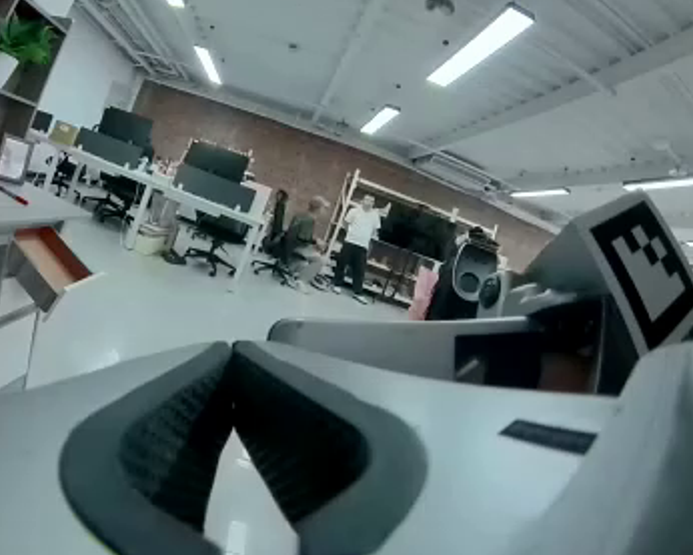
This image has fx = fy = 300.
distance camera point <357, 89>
Approximately 3.72 m.
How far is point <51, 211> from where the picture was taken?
Close to 0.53 m.
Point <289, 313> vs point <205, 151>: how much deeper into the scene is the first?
0.65 m.
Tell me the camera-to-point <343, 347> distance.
Estimated at 0.12 m.
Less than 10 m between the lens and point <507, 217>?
yes
